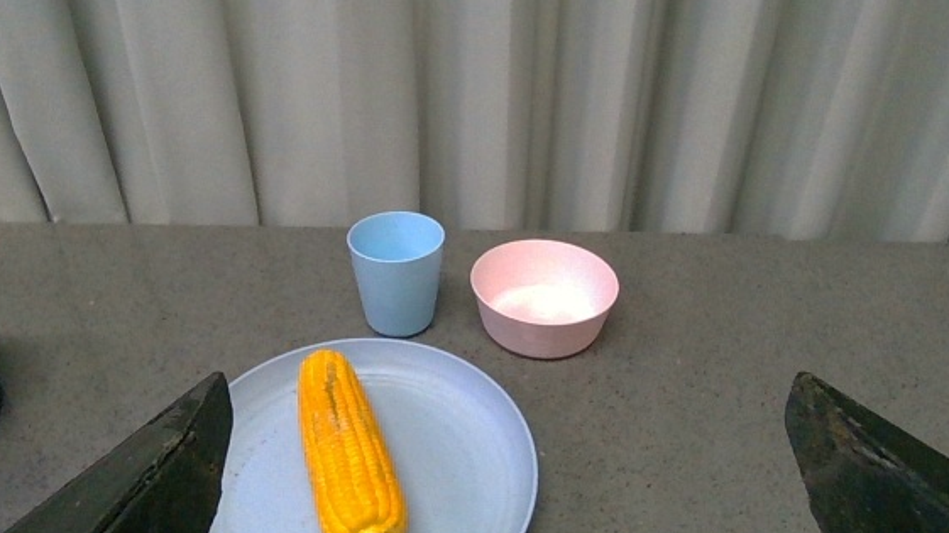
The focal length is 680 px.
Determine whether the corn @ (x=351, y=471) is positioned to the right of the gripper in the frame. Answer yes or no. no
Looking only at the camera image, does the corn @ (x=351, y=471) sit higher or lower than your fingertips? lower
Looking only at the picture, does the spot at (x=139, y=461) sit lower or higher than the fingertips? lower
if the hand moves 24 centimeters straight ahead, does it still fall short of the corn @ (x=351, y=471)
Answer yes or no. no
